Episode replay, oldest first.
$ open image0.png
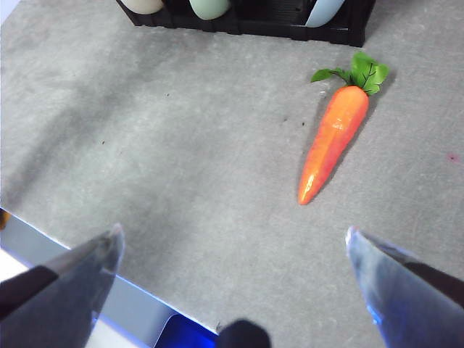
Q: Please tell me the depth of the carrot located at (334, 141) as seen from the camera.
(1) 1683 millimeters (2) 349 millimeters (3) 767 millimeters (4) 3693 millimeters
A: 2
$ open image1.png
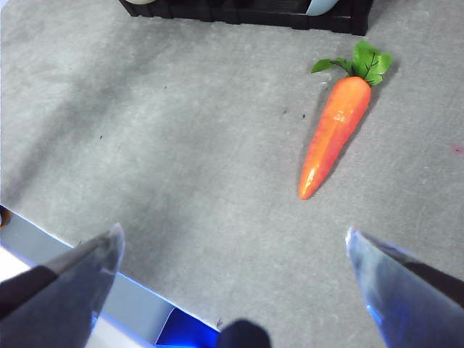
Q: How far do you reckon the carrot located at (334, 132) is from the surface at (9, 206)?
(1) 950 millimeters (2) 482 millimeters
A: 2
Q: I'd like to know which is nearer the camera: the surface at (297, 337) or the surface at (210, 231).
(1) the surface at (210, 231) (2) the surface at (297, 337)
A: 2
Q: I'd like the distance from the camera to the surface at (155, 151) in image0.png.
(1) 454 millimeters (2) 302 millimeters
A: 1
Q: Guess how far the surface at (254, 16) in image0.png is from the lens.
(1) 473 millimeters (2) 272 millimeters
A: 1
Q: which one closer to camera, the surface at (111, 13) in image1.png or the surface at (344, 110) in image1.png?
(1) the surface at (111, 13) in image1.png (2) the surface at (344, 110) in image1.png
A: 2
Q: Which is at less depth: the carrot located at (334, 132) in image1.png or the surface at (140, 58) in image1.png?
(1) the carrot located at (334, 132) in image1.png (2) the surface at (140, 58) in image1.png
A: 1
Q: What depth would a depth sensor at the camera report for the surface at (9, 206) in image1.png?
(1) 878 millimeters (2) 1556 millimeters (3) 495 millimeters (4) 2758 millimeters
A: 3
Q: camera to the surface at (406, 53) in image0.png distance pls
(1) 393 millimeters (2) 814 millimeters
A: 1
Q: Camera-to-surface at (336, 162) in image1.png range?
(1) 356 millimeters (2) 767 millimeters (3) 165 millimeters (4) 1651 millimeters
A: 1
